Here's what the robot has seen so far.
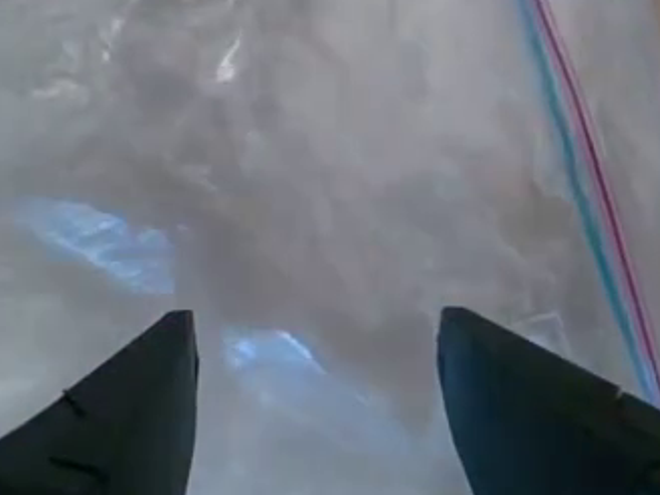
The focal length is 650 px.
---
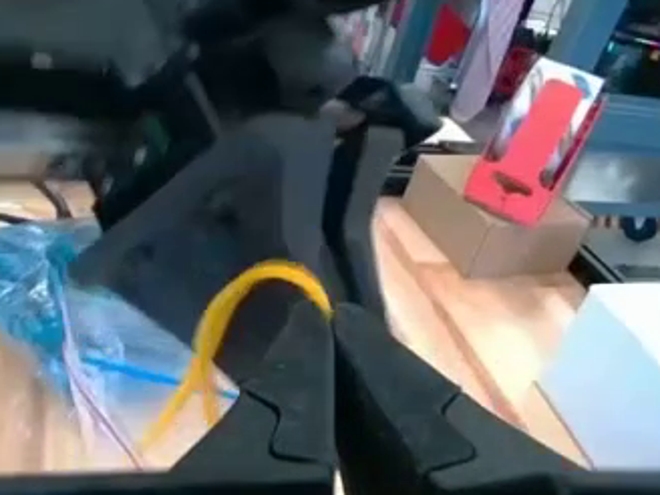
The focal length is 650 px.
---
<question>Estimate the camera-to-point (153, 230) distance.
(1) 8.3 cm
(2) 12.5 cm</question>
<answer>2</answer>
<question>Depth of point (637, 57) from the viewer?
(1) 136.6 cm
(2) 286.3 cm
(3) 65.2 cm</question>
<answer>2</answer>
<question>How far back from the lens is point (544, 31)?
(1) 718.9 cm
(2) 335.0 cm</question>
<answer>2</answer>
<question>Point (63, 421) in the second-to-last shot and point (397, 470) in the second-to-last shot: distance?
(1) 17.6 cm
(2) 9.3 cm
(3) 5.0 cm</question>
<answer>2</answer>
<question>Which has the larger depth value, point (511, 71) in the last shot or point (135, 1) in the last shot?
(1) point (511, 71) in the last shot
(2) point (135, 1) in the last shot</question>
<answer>1</answer>
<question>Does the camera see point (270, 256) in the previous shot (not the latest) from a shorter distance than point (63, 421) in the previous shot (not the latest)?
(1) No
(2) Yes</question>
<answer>1</answer>
